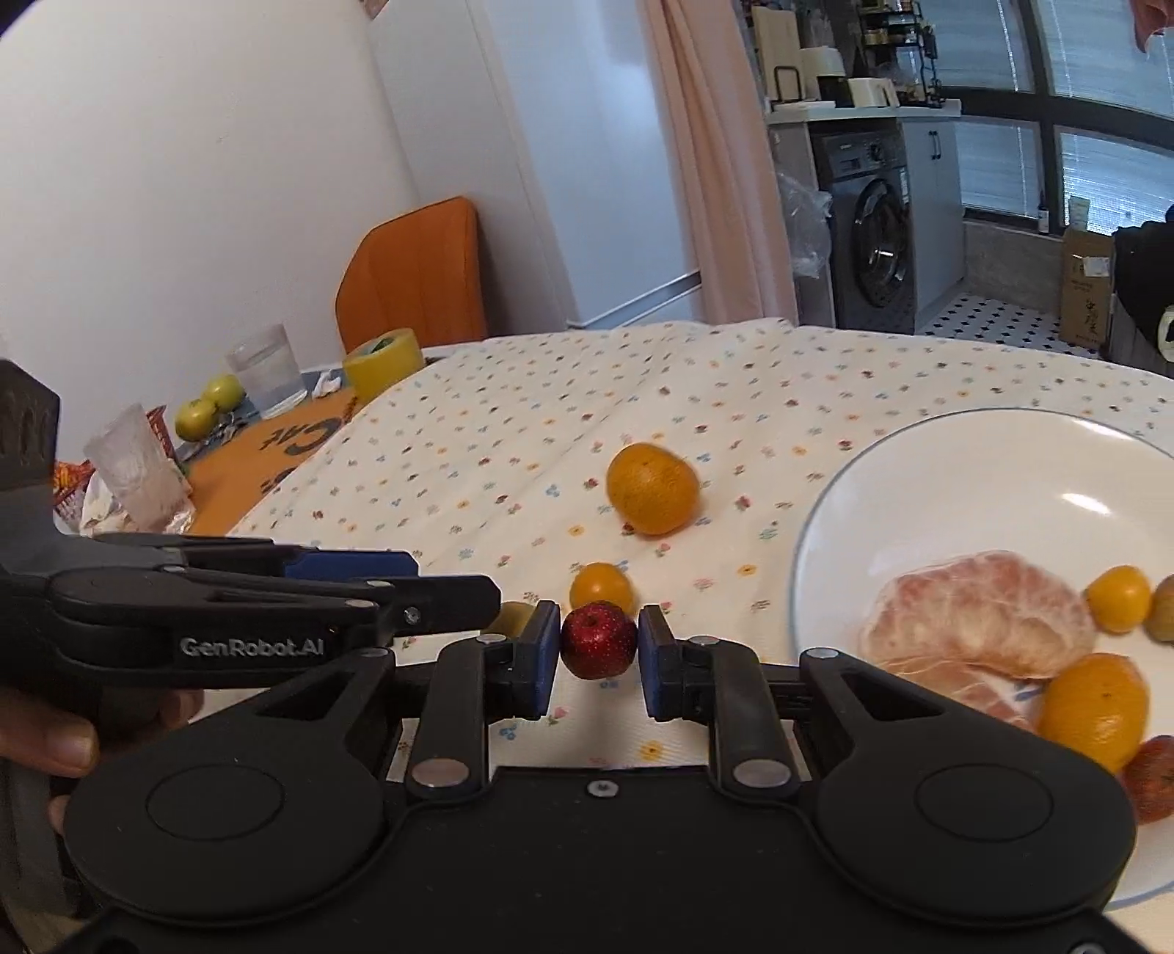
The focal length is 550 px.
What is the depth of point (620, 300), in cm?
102.7
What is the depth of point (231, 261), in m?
0.975
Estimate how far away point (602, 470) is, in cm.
30.9
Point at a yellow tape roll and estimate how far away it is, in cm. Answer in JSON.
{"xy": [393, 356], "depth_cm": 49.1}
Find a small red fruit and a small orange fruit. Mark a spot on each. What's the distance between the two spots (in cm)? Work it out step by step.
Small red fruit: at (596, 630), depth ≈ 12.9 cm
Small orange fruit: at (654, 488), depth ≈ 23.8 cm
Offset in the image plane ≈ 4.1 cm
Depth offset = 23.8 - 12.9 = 10.9 cm
Total distance = √(offset in the image plane² + depth offset²) = √(4.1² + 10.9²) = 11.6 cm
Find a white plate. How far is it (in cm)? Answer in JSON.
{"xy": [1073, 494], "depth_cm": 17.0}
